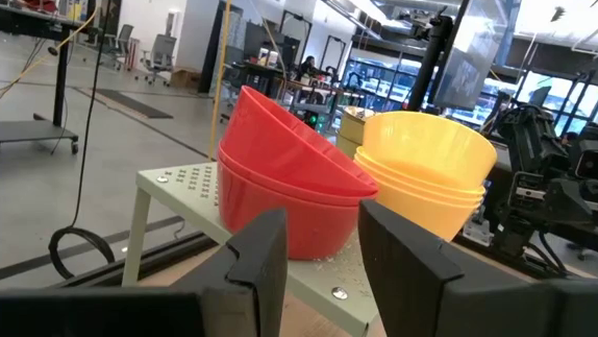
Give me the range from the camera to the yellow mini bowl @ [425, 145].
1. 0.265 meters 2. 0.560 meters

1. 0.265 meters

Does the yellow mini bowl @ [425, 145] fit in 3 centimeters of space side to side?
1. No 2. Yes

1. No

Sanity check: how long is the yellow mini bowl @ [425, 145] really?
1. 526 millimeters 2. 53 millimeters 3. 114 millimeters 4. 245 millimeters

3. 114 millimeters

